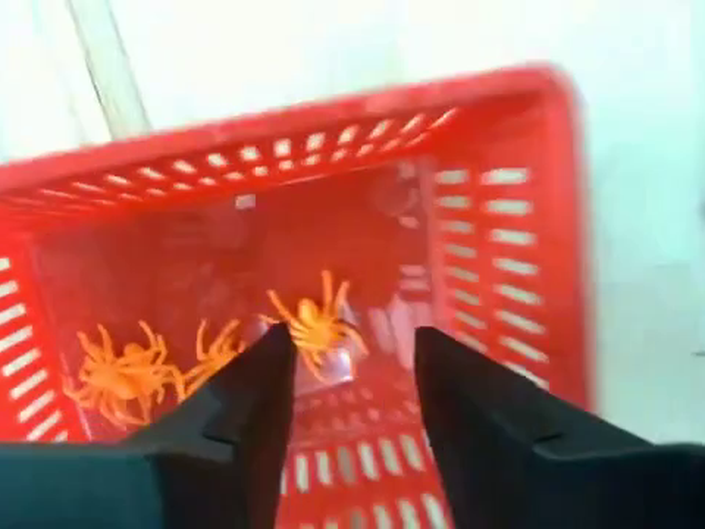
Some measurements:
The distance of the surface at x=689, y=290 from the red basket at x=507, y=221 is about nine centimetres.
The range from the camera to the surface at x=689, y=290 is sixteen centimetres.
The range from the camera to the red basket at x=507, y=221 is eleven centimetres.
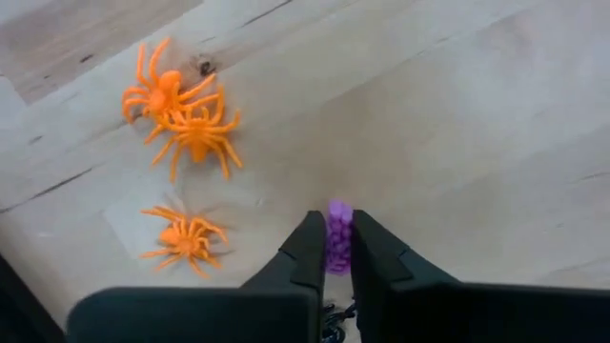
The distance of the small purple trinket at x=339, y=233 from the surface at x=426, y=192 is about three centimetres.
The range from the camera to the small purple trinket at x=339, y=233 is ten centimetres.
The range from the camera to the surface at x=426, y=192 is ten centimetres.
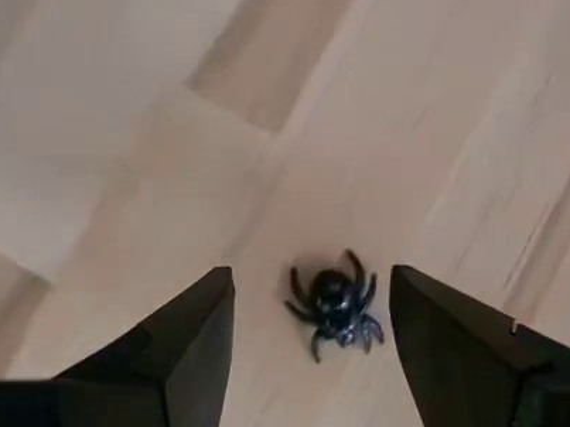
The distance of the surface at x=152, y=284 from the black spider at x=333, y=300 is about five centimetres.
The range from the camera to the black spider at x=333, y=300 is fourteen centimetres.
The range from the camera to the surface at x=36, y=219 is thirteen centimetres.
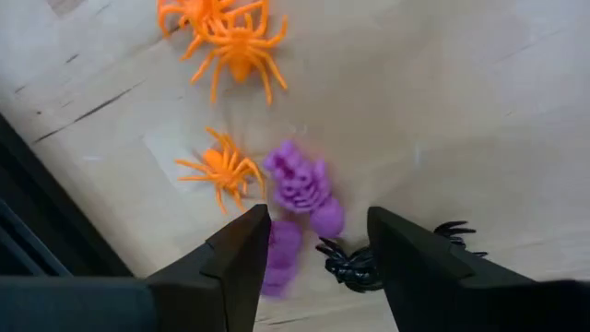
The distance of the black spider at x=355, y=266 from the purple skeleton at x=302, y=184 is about four centimetres.
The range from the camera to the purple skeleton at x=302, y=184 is ten centimetres.
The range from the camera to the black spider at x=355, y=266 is eleven centimetres.
